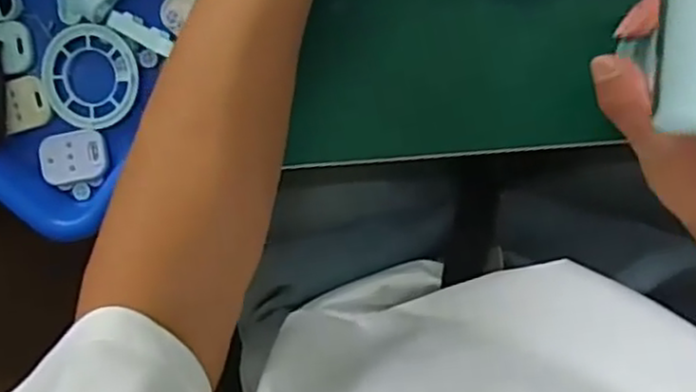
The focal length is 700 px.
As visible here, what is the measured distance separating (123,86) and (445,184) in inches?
8.70

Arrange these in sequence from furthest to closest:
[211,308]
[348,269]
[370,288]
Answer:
[348,269], [370,288], [211,308]

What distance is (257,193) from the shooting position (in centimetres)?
30.7

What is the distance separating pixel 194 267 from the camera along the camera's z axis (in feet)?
0.95

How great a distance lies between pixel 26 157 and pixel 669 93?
13.21 inches

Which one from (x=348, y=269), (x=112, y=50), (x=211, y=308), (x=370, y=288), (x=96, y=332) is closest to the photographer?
(x=96, y=332)

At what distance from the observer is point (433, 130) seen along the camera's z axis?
40.8 centimetres

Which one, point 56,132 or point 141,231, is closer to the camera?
point 141,231

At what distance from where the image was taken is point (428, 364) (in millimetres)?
335

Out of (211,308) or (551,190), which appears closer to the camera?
(211,308)

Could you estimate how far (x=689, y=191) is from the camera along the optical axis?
0.34 metres

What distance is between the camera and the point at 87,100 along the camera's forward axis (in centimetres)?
39.8

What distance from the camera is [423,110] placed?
407 mm

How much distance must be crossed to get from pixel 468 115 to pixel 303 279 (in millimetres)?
166

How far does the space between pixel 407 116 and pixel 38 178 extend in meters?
0.22

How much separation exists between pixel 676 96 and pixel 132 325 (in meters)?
0.21

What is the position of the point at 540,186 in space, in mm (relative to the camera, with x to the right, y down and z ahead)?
(127, -6, 472)

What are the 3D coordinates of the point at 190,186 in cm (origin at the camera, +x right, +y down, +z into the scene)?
(-6.4, -0.4, 28.3)

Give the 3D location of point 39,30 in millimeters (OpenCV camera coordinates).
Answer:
(-178, -95, 397)

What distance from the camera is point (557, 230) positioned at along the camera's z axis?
1.516ft

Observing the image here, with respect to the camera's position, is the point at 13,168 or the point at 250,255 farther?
the point at 13,168

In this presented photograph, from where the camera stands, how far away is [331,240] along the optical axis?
49.2 centimetres

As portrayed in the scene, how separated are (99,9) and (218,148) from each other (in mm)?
154
